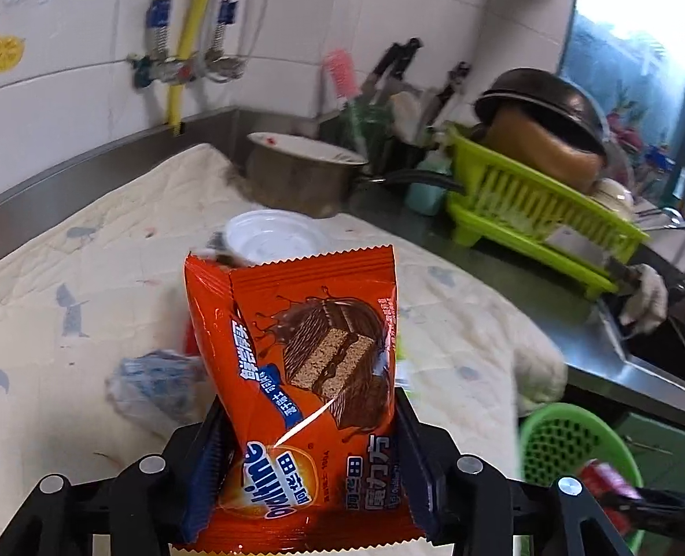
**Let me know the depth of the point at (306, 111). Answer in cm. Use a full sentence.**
From the lens, the point at (306, 111) is about 61.9 cm away.

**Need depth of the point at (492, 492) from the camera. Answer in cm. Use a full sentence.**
Looking through the camera, the point at (492, 492) is about 6.2 cm away.

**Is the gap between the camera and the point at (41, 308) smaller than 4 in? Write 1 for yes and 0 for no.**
0

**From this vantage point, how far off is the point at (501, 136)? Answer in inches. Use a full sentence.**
From the lens, the point at (501, 136) is about 21.0 in away.

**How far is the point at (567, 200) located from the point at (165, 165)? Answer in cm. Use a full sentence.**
The point at (567, 200) and the point at (165, 165) sit about 62.8 cm from each other.

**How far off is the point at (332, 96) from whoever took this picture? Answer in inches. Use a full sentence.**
The distance between the lens and the point at (332, 96) is 25.0 in.

